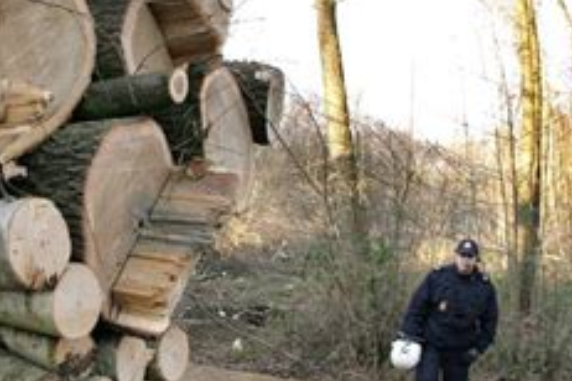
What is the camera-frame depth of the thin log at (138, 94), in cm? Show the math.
Opposite edges: (78, 104), (189, 86)
Real size parallel to the image plane ≈ 38.5 cm
Size in pixels = √((189 - 78)² + (104 - 86)²) = 112 px
Focal length ≈ 1040 px
Distance = focal length · real size / size in pixels = 1040 · 38.5 / 112 = 357.5 cm
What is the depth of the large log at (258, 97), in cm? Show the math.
Opposite edges: (236, 60), (269, 145)
Real size parallel to the image plane ≈ 37.3 cm
Size in pixels = √((269 - 236)² + (145 - 60)²) = 91 px
Distance = focal length · real size / size in pixels = 1040 · 37.3 / 91 = 426.3 cm
